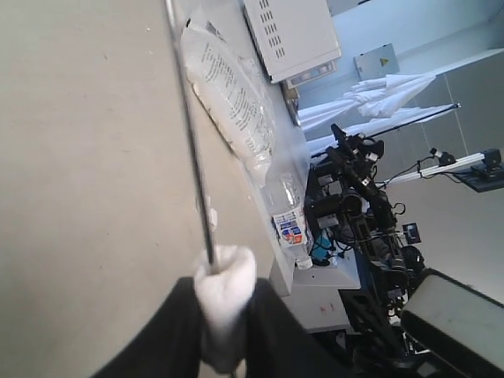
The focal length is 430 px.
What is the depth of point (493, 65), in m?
4.51
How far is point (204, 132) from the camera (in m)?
0.66
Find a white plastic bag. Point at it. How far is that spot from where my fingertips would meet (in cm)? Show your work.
Where the fingertips would meet: pixel (226, 307), depth ≈ 12.0 cm
White plastic bag: pixel (226, 87), depth ≈ 68.0 cm
Ahead = object depth − fingertip depth = 68.0 − 12.0 = 56.0 cm
Right of the fingertips ≈ 0.8 cm
Down from the fingertips ≈ -19.5 cm
Total distance = √(ahead² + right² + down²) = √(56.0² + 0.8² + (-19.5)²) = 59.3 cm
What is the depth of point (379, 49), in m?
4.96
